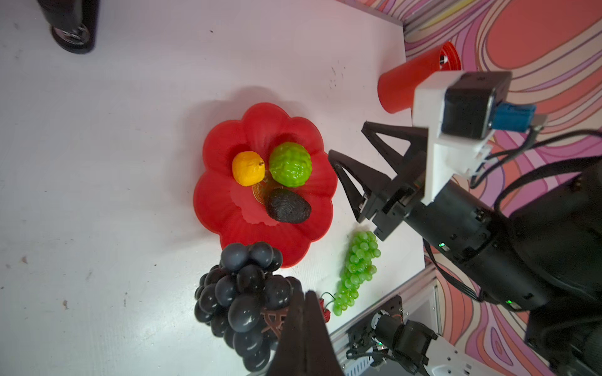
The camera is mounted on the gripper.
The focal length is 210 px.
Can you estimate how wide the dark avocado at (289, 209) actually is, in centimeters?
5.0 centimeters
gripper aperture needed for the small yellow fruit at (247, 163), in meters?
0.052 meters
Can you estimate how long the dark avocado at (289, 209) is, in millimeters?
86 millimeters
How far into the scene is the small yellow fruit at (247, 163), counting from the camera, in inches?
12.6 inches
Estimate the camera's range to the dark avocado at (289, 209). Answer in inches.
13.9 inches
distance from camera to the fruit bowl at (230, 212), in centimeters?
34.6 centimeters
